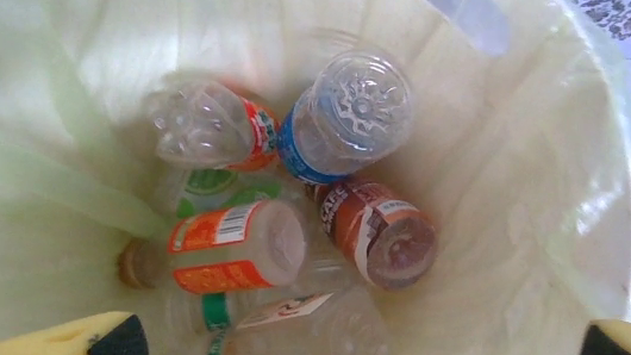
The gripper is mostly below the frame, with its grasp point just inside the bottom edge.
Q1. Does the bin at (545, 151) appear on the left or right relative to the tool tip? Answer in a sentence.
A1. To center on the bin at (545, 151), the arm must translate right.

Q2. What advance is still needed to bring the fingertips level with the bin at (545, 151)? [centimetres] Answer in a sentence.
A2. The along-axis distance from the fingertips to the bin at (545, 151) works out to 13 centimetres.

